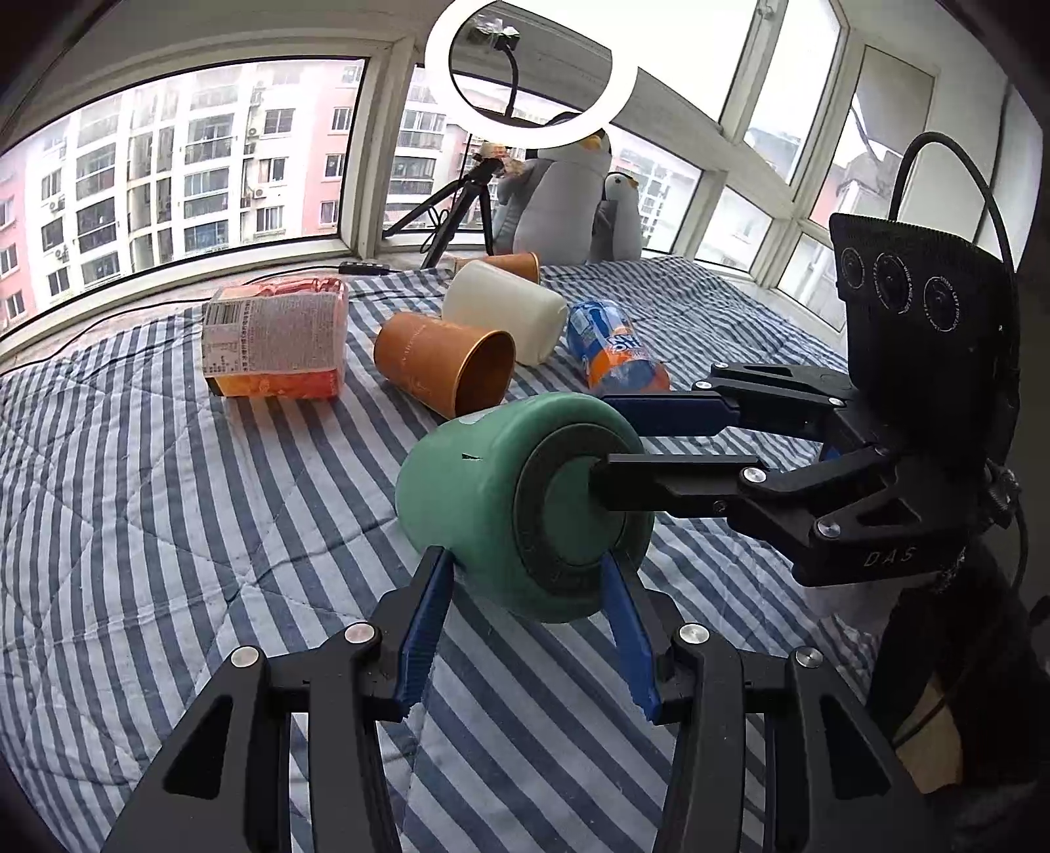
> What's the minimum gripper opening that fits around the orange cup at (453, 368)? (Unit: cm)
Probably around 5.8 centimetres.
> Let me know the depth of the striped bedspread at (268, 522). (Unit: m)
It's roughly 0.185 metres from the lens.
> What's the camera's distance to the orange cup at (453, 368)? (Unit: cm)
23.5 centimetres from the camera.
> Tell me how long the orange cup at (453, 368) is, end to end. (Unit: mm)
102 millimetres or so.
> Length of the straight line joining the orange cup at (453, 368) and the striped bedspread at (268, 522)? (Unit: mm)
About 141 millimetres, straight-line.
